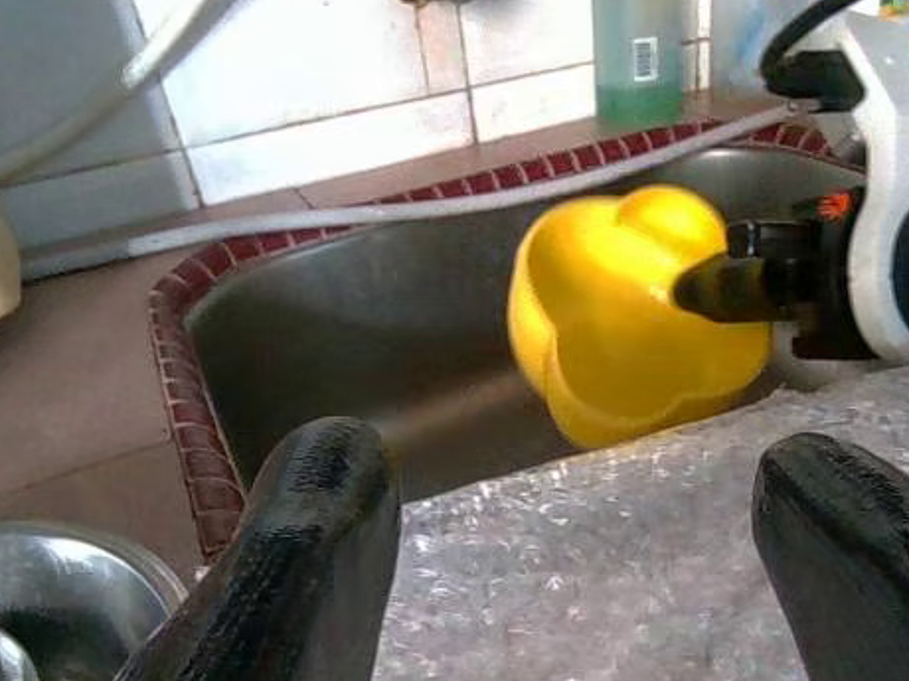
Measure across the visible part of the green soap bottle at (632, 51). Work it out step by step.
Physical size ≈ 5.7 cm
Edge pixels: (595, 51), (680, 51)
Apparent size = 680 - 595 = 85 px
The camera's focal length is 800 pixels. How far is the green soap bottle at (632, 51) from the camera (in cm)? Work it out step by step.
Distance = focal length * physical size / apparent size = 800 * 5.7 / 85 = 53.6 cm
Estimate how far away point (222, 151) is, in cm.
48.5
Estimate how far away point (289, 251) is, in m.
0.448
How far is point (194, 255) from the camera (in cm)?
42.8
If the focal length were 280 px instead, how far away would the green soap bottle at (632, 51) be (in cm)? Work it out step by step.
Distance = focal length * physical size / apparent size = 280 * 5.7 / 85 = 18.8 cm
